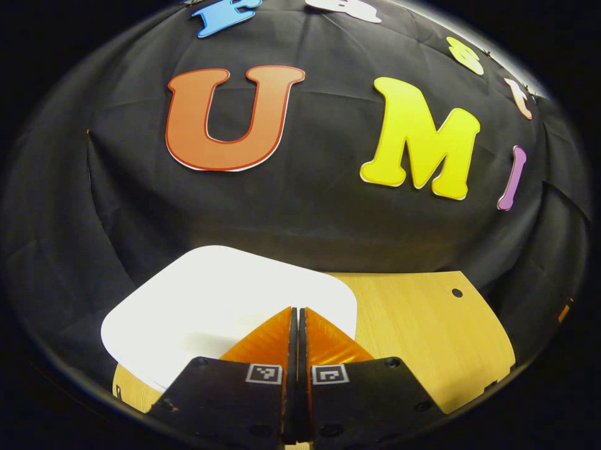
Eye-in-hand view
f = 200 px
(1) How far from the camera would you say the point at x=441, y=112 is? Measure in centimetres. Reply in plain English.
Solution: The point at x=441, y=112 is at a depth of 31.5 cm.
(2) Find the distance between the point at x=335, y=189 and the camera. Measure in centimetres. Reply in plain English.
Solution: The point at x=335, y=189 sits 41.8 cm from the camera.
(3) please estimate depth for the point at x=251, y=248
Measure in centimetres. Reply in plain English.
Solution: The point at x=251, y=248 has a depth from the camera of 49.2 cm.
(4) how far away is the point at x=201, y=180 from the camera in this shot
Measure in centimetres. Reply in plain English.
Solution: Seen from the camera, the point at x=201, y=180 lies at a depth of 39.2 cm.
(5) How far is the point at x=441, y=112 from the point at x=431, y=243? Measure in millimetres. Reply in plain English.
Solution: Measured in 3D, the distance from the point at x=441, y=112 to the point at x=431, y=243 is 421 mm.
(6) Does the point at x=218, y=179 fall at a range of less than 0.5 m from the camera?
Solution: yes
